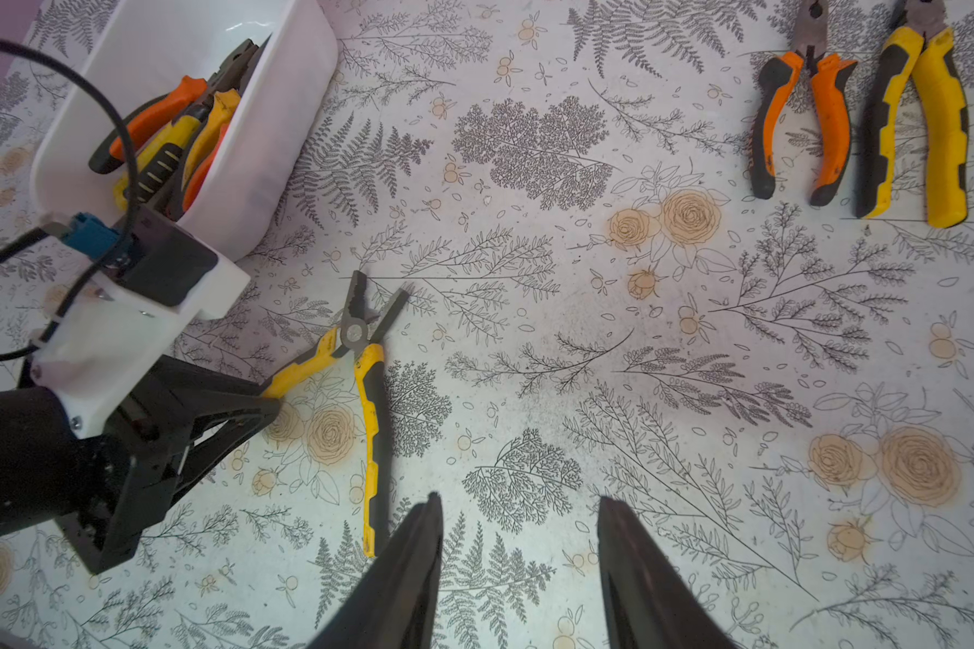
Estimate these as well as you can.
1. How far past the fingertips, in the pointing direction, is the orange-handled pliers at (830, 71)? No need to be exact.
The remaining forward travel before the fingers are even with the orange-handled pliers at (830, 71) is 22 centimeters.
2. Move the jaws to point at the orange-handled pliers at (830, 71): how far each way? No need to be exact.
In the wrist camera view, aligning the jaws with the orange-handled pliers at (830, 71) takes a move of 20 centimeters right and 11 centimeters up.
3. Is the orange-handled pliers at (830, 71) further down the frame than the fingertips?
No.
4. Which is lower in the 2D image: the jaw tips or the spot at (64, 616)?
The spot at (64, 616) is lower in the 2D image.
